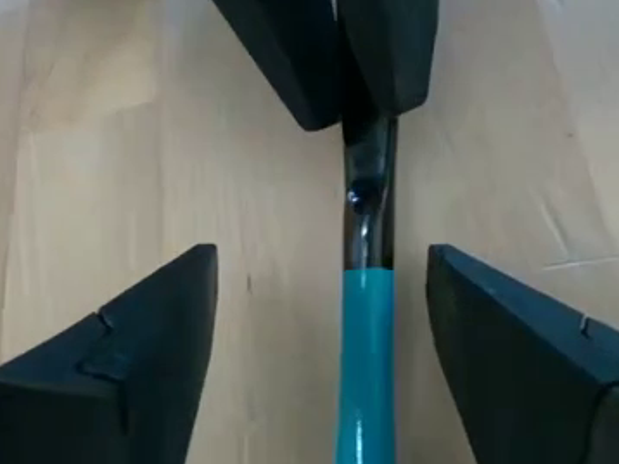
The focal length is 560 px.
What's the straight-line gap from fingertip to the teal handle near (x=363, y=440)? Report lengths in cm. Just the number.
3.1
